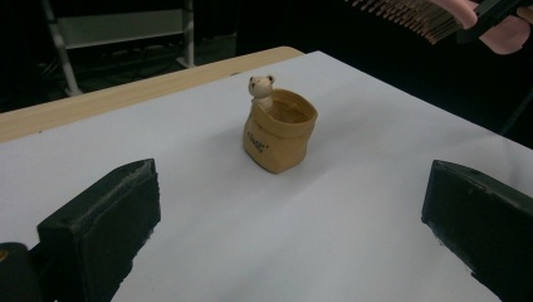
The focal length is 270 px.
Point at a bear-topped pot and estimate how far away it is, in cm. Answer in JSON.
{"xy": [278, 128], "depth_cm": 29.7}
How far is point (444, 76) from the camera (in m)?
1.107
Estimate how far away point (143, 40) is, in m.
2.000
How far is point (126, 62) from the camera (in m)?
1.859
